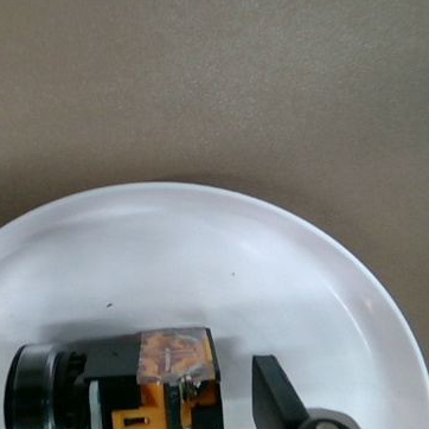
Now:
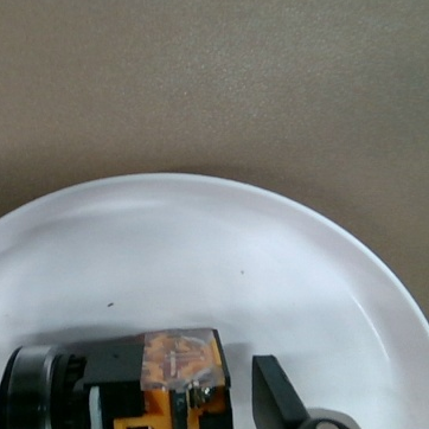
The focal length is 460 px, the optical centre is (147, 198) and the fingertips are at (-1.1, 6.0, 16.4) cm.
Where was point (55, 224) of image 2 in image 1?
[57, 230]
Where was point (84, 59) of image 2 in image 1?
[84, 75]
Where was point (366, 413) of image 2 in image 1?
[352, 407]
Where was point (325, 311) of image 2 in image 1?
[312, 311]
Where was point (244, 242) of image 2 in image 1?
[235, 246]
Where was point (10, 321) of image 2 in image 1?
[15, 321]
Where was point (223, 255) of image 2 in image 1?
[215, 258]
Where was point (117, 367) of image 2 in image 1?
[115, 364]
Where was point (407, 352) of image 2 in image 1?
[388, 350]
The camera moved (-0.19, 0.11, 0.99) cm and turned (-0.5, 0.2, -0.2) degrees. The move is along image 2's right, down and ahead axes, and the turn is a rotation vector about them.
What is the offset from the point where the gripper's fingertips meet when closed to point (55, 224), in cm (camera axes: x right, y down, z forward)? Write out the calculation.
In image 1: (57, 230)
Lens distortion: small
Without the rotation = (57, 230) rotated by (0.5, -0.2, 0.2) degrees = (55, 226)
Parallax in y = 226 - 224 = 2 px, too small to triangulate
Estimated depth ≈ 14.7 cm
Right of the camera = (x - centre x) · depth / focal length = (55 - 147) · 14.7 / 460 = -2.9 cm
Down from the camera = (y - centre y) · depth / focal length = (224 - 198) · 14.7 / 460 = 0.8 cm
Offset = (right, down, depth) - fingertips = (-2.9, 0.8, 14.7) - (-1.1, 6.0, 16.4) = (-1.8, -5.2, -1.7) cm
Between the fingers? no
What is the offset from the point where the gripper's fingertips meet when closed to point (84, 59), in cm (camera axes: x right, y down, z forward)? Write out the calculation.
In image 1: (84, 75)
Lens distortion: small, but the shift is too small to rely on once the turn is undone
Estimated depth ≈ 14.8 cm
Right of the camera = (x - centre x) · depth / focal length = (84 - 147) · 14.8 / 460 = -2.0 cm
Down from the camera = (y - centre y) · depth / focal length = (59 - 198) · 14.8 / 460 = -4.5 cm
Offset = (right, down, depth) - fingertips = (-2.0, -4.5, 14.8) - (-1.1, 6.0, 16.4) = (-0.9, -10.5, -1.6) cm
Between the fingers? no
